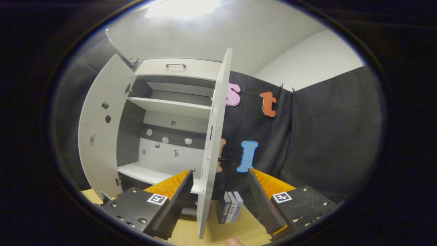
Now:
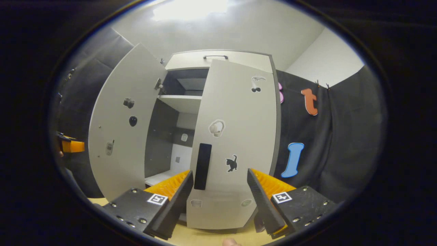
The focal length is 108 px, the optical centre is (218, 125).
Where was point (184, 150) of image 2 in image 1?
[149, 144]
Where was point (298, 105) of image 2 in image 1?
[255, 107]
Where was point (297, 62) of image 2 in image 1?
[269, 66]
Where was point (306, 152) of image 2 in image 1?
[261, 150]
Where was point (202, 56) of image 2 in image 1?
[165, 64]
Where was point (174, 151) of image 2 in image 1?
[141, 144]
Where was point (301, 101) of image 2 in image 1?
[259, 103]
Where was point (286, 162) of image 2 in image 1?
[240, 158]
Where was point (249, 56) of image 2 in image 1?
[204, 64]
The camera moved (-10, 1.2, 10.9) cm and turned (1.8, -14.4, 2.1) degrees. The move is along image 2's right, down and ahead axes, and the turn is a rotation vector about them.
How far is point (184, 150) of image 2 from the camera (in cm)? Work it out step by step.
In image 1: (149, 144)
Lens distortion: too large to triangulate
Depth ≈ 63.9 cm
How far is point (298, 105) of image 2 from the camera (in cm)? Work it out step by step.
In image 1: (255, 107)
Lens distortion: too large to triangulate
Depth ≈ 64.3 cm
